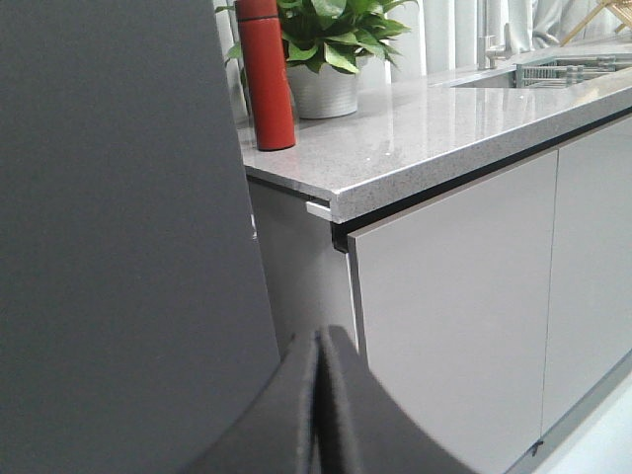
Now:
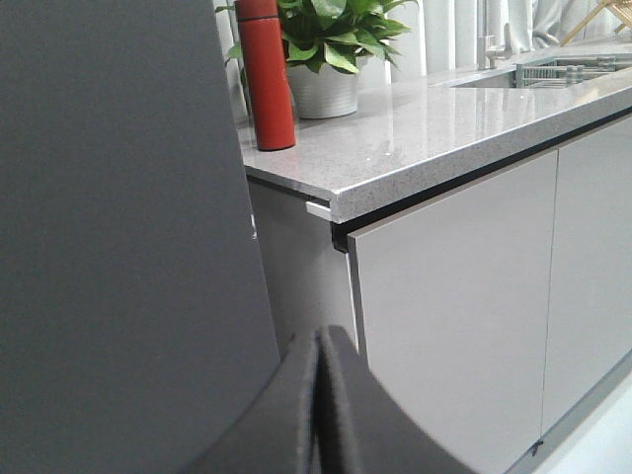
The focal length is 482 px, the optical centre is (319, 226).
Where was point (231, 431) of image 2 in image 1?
on the gripper
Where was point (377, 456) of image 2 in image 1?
on the gripper
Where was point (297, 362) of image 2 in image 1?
on the gripper
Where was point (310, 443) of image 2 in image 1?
on the gripper
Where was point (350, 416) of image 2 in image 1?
on the gripper
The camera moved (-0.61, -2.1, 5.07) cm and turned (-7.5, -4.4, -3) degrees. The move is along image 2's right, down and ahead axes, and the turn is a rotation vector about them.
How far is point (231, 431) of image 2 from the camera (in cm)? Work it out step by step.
Same point in image 1: it moves with the camera, so can't triangulate
Depth by eye ~ 7.2 cm
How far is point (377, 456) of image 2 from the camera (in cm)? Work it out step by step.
Same point in image 1: it moves with the camera, so can't triangulate
Depth by eye ~ 6.5 cm
